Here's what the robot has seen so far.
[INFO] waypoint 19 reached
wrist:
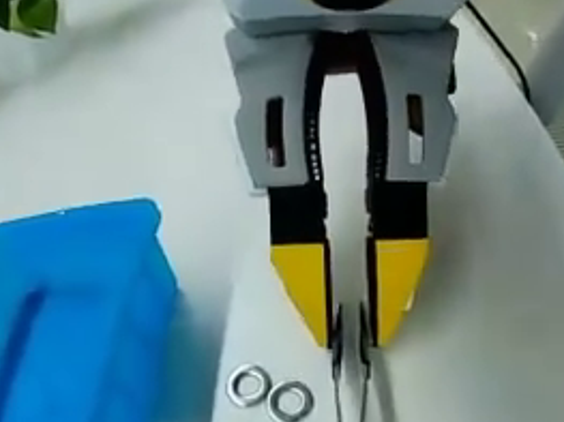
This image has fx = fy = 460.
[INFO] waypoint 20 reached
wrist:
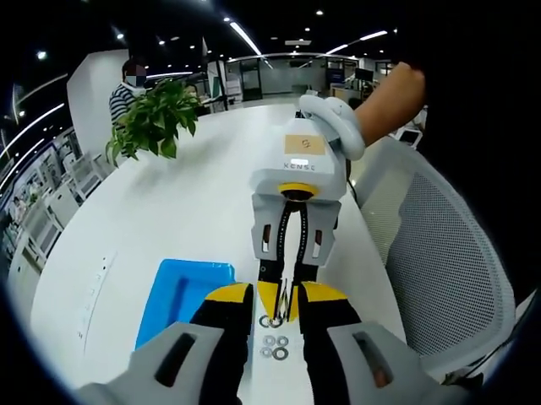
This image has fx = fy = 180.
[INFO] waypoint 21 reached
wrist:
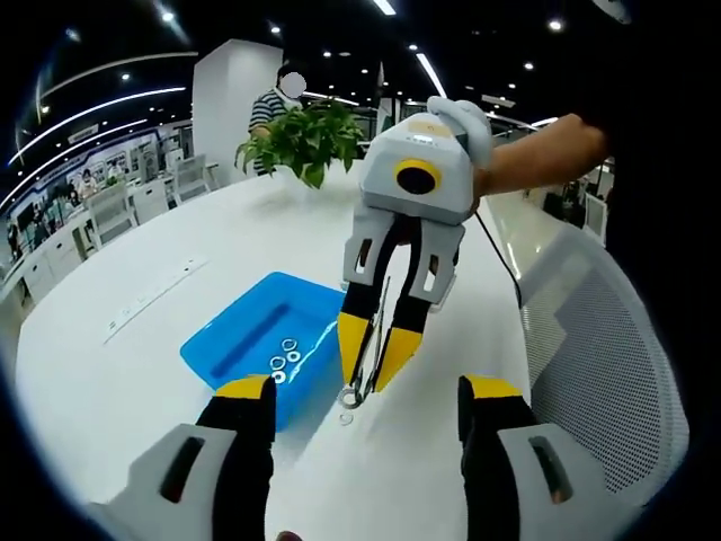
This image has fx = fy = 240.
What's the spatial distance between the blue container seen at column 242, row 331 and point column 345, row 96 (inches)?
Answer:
approx. 224 inches
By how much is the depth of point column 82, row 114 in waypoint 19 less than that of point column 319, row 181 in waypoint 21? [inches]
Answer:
8 inches
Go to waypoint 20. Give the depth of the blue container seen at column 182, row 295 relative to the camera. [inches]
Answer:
approx. 9 inches
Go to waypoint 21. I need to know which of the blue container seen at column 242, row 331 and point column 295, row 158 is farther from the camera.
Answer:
point column 295, row 158
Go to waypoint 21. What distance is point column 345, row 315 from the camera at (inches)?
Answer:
approx. 6 inches
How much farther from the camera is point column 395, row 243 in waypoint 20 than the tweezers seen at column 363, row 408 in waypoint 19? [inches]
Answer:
4 inches
